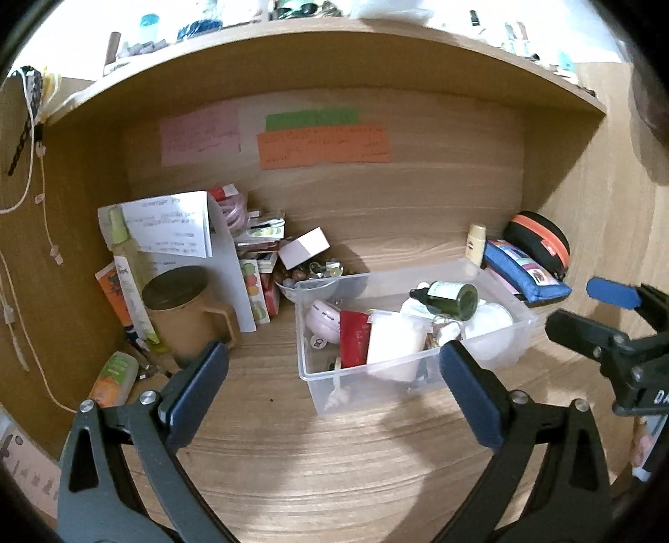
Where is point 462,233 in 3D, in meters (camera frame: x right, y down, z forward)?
(0.256, -0.075, 0.465)

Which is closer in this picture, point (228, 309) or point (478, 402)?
point (478, 402)

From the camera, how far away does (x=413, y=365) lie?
0.677ft

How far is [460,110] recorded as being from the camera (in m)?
0.354

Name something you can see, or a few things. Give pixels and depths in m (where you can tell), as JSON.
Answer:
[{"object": "clear plastic bin", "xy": [404, 277]}, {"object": "pink round case", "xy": [322, 315], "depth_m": 0.292}, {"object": "brown mug", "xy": [184, 309], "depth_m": 0.242}, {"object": "dark green dropper bottle", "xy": [450, 298], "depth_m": 0.258}, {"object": "red packet", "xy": [353, 338], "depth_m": 0.276}]

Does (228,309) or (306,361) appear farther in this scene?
(228,309)

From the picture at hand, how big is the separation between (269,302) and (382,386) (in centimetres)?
20.9

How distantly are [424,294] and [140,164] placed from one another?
1.656 ft

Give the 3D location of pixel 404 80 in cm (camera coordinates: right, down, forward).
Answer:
(10.3, -27.6, 28.9)

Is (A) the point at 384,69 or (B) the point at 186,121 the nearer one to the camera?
(A) the point at 384,69

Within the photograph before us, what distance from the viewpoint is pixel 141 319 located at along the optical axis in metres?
0.281

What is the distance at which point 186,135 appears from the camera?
1.080 ft

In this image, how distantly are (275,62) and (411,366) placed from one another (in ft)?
1.088

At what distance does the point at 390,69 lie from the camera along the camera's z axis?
24.4 centimetres

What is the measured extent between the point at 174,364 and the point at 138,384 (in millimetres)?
66

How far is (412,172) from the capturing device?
406 mm

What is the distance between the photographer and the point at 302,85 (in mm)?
302

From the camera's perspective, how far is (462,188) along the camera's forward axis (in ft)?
1.389
